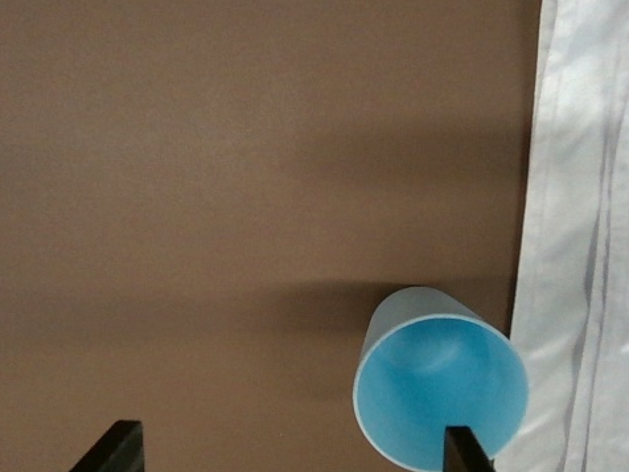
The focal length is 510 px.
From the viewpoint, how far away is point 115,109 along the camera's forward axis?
0.29 metres

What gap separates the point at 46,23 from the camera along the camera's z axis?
11.25 inches

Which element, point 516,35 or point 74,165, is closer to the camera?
point 516,35

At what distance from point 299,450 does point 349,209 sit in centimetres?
15.5

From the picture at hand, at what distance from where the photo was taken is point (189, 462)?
32.3 centimetres

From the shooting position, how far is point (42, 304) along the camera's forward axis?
1.023ft

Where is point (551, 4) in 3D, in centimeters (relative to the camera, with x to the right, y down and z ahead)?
(12.2, -11.9, 26.3)

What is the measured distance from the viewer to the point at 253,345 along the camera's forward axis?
308 mm

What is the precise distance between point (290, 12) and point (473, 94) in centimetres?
10.8

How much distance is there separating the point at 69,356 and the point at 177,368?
6.8 cm

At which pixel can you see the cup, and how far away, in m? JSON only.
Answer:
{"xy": [439, 389], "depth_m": 0.287}

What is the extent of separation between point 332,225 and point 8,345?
0.704ft

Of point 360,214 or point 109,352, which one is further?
point 109,352

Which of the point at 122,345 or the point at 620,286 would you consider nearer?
the point at 620,286

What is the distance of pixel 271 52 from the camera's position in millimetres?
281

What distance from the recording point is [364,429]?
0.23m

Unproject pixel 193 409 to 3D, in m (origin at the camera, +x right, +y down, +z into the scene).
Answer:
(-0.075, 0.108, 0.317)

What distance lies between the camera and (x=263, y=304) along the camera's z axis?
303 mm
